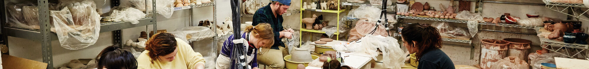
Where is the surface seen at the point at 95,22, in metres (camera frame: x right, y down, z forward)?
(-1.42, -0.08, 3.42)

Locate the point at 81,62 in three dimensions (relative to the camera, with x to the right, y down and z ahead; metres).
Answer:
(-1.75, 0.23, 3.92)

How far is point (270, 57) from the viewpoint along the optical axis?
420 centimetres

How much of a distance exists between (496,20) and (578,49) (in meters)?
0.82

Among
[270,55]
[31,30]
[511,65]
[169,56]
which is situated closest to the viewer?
[169,56]

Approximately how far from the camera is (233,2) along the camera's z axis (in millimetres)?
1304

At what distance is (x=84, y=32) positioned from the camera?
3.38 m

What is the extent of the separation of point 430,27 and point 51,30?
2506mm

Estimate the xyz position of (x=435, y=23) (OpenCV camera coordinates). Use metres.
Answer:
(1.64, -0.12, 5.57)

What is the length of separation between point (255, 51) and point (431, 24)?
340 centimetres

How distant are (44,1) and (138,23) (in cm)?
85

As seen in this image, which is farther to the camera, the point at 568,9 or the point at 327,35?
the point at 327,35

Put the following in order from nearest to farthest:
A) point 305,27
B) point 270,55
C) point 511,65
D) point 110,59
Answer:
point 110,59
point 270,55
point 511,65
point 305,27

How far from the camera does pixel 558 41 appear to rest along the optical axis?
4.42 metres

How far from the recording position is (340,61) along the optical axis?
11.4ft

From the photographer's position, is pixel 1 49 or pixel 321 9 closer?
pixel 1 49

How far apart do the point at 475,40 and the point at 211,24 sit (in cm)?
316

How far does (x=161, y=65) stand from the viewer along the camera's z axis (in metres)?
2.82

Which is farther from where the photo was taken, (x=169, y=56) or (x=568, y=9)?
(x=568, y=9)

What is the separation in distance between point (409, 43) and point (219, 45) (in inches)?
130

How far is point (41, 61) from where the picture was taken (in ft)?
12.3

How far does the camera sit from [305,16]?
6363 millimetres

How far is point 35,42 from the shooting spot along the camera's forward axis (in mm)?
3646
